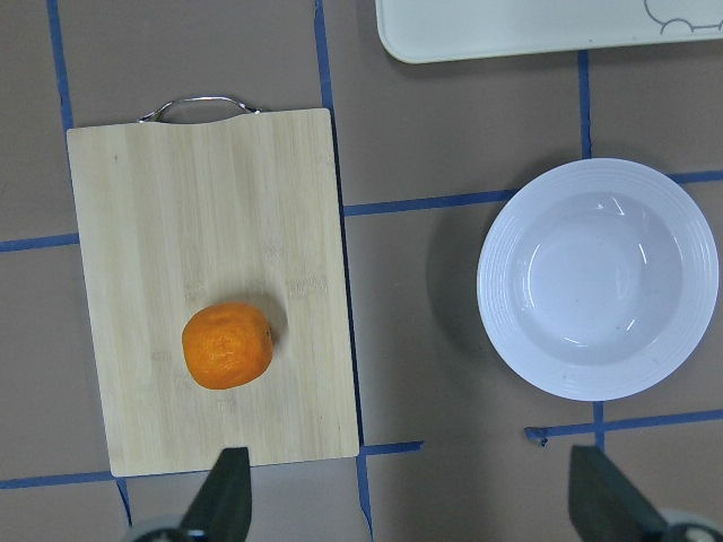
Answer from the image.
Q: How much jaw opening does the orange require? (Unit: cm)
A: approx. 7.3 cm
